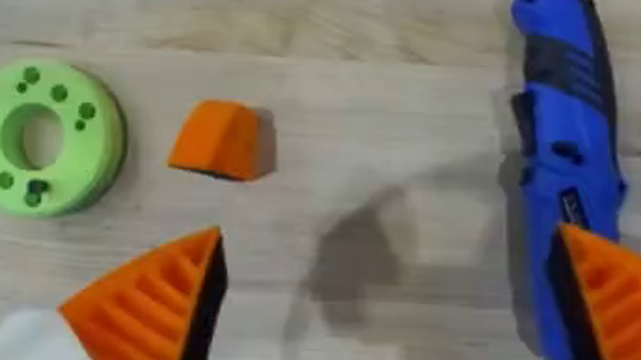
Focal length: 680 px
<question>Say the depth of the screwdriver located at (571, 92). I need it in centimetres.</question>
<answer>Its depth is about 34.8 centimetres.</answer>
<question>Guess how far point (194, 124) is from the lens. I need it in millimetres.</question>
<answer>Roughly 341 millimetres from the viewpoint.</answer>
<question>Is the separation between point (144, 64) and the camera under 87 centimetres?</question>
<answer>Yes</answer>
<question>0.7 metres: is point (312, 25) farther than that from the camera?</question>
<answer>No</answer>
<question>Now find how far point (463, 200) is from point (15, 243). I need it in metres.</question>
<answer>~0.265 metres</answer>
